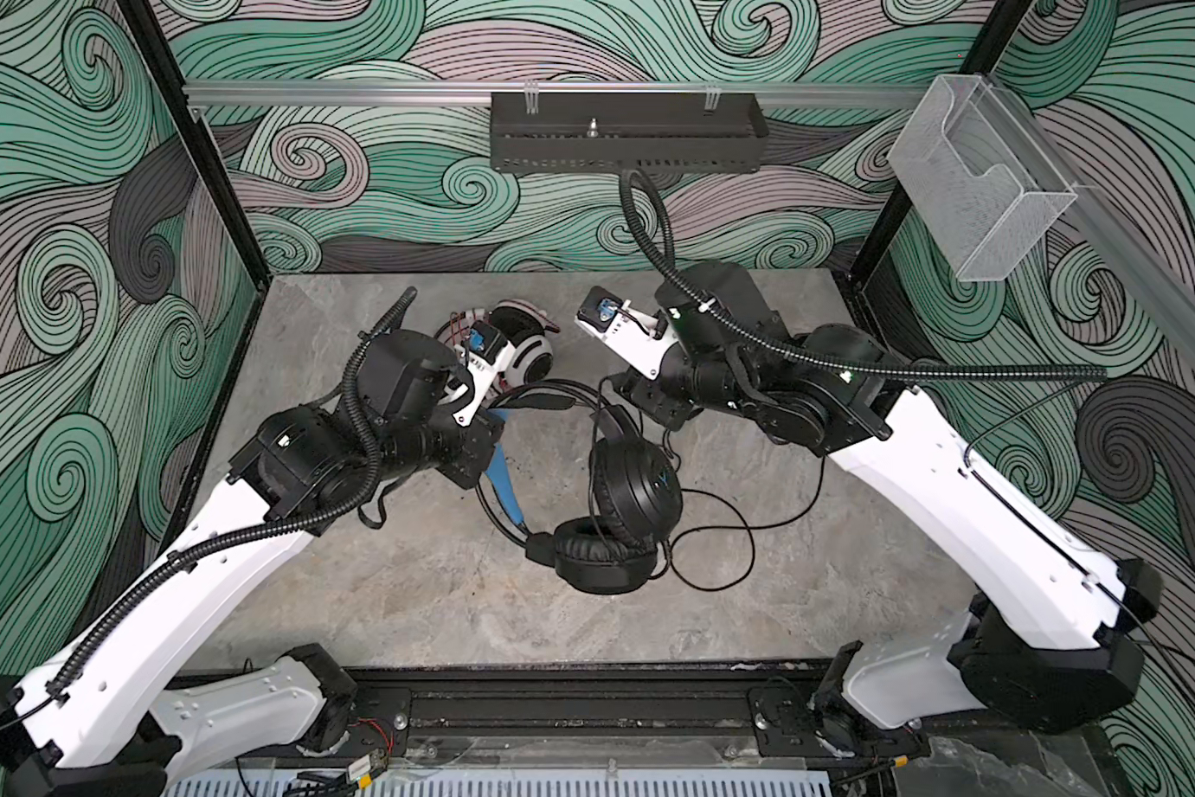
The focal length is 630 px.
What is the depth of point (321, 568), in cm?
87.7
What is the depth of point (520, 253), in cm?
124.2
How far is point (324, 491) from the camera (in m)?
0.43
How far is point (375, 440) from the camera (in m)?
0.47
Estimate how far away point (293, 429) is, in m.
0.45
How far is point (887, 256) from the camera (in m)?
1.21
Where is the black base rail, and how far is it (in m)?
(751, 712), 0.752 m
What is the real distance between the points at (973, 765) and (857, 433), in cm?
60.9
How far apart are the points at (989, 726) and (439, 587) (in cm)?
69.8
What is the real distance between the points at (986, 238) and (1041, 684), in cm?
58.2
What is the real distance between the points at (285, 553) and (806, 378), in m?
0.38
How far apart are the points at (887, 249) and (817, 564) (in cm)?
64.8
